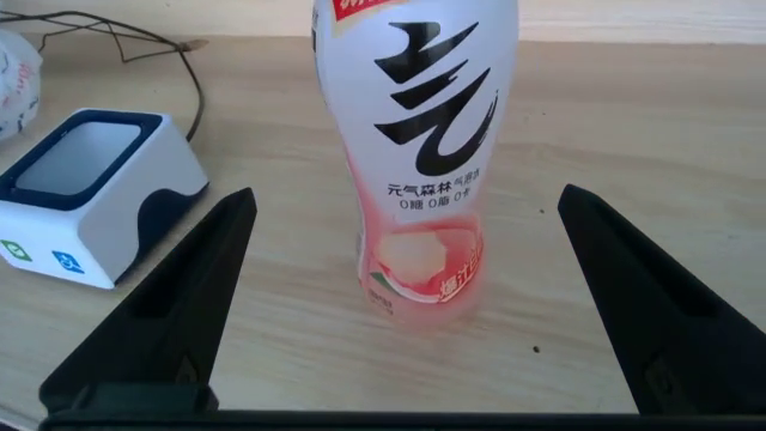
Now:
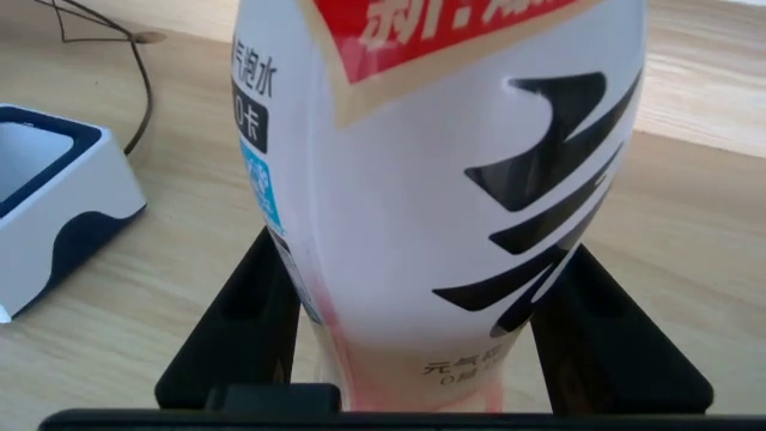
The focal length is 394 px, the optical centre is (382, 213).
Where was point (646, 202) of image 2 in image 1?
[716, 116]
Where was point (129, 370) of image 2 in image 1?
hidden
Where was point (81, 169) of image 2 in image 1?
[151, 150]
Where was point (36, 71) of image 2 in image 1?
[105, 89]
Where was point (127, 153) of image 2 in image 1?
[188, 140]
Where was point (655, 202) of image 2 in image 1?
[726, 115]
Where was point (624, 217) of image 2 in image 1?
[689, 134]
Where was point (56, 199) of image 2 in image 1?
[134, 177]
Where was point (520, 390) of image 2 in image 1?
[587, 307]
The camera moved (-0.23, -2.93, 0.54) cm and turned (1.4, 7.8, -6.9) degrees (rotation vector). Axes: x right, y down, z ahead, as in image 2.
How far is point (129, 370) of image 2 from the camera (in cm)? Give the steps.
In image 1: hidden, so can't triangulate
Depth ~ 19.7 cm
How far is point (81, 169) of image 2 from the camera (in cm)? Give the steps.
In image 1: (151, 150)
Lens distortion: small
Corrected for the turn = (151, 150) rotated by (-1.4, -7.8, 6.9) degrees = (84, 121)
Shift in y = 121 - 169 = -48 px
Pixels from centre = 121 - 213 = -92 px
Depth = (focal length * move down - pixels from centre * move ahead) / shift = (394 * (-2.93) - (-92) * 0.54) / (-48) = (-1154.42 - (-49.68)) / (-48) = -1104.74 / (-48) = 23.0 cm
